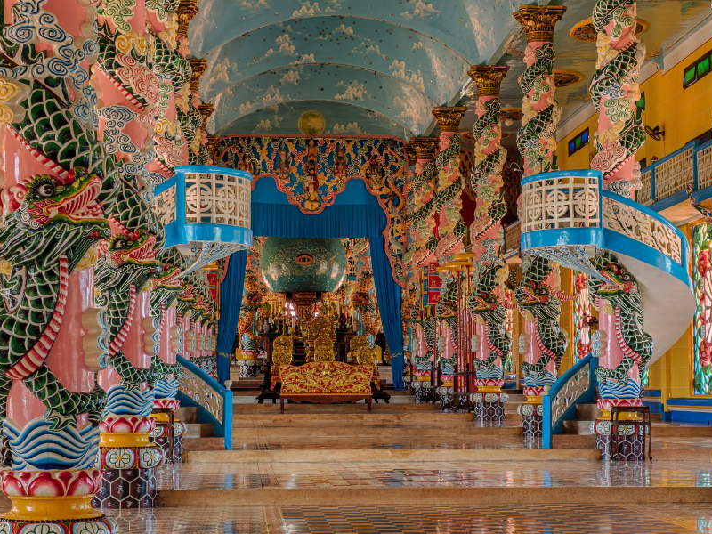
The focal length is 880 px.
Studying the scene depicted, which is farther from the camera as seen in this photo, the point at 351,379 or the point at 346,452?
the point at 351,379

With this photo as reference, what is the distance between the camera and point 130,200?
4583 millimetres

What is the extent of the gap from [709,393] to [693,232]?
290cm

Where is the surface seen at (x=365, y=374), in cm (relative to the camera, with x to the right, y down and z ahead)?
(16, 187, 1542)

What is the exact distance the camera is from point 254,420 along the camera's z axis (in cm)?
1354

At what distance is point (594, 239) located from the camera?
844cm

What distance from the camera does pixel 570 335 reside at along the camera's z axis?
20814 millimetres

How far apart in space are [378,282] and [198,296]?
1098 cm

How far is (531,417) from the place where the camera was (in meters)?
11.7

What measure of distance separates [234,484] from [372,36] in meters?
13.0

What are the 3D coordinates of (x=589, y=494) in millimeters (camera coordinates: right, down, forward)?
(1902, 1852, 7126)

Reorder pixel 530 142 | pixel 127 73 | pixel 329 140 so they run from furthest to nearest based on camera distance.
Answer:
pixel 329 140 > pixel 530 142 > pixel 127 73

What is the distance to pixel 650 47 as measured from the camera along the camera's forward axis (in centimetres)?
1545

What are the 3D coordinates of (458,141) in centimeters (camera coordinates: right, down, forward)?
(210, -257, 1796)

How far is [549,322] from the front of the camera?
11.8m

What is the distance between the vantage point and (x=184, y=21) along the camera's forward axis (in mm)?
12396

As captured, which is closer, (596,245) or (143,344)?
(143,344)

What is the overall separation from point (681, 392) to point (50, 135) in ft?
46.9

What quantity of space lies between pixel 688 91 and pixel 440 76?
5.21m

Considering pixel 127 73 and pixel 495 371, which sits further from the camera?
pixel 495 371

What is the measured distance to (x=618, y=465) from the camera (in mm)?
9042

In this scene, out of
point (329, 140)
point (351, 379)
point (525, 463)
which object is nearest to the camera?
point (525, 463)

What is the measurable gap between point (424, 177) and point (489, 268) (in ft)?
25.1
